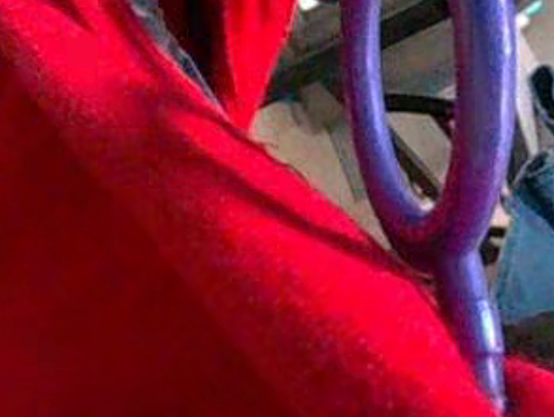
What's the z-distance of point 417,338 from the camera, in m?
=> 0.058 m.
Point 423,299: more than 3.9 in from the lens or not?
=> No.
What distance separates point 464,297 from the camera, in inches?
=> 2.5 in.
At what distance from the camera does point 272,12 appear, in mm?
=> 141 mm.
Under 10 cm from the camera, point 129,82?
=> Yes.
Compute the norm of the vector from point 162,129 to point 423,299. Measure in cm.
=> 3.2 cm.
